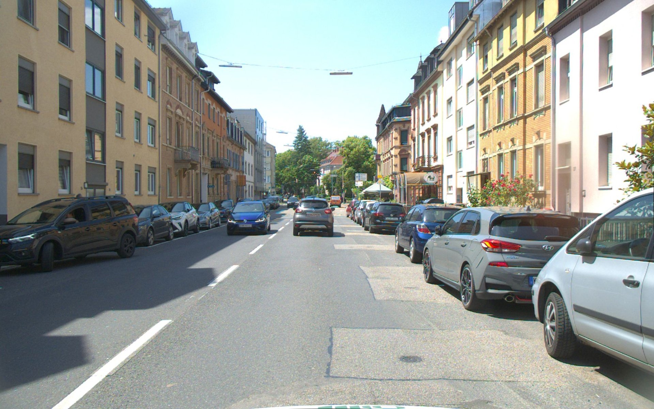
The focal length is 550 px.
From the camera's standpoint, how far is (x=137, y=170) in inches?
1207

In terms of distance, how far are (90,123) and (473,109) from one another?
21812 millimetres

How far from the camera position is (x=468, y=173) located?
3572 centimetres

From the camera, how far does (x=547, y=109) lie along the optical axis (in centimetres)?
2231

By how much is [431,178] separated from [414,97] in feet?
40.6

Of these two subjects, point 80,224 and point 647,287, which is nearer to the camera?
point 647,287

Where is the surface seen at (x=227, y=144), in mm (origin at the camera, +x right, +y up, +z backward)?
(-11643, 6037, -61118)

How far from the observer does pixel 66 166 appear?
22088 mm

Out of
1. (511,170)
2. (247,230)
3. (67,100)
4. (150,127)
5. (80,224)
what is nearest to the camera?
(80,224)

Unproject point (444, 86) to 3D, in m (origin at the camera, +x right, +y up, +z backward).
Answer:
(8.65, 8.47, -42.41)

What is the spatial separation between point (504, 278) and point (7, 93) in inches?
657

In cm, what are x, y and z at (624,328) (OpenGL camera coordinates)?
(234, -97, -440)

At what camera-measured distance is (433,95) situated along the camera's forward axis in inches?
1816

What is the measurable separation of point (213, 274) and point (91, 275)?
2.68 m

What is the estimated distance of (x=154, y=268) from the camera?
12970 mm

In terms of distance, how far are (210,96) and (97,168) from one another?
27.5 metres

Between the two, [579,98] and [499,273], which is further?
[579,98]

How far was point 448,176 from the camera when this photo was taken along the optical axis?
41843 mm

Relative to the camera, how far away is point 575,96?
64.9 feet

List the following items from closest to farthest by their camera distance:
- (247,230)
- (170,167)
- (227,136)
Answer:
(247,230), (170,167), (227,136)

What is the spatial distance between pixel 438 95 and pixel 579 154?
2551 cm

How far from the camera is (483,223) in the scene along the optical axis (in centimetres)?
782

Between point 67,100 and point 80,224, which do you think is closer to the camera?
point 80,224
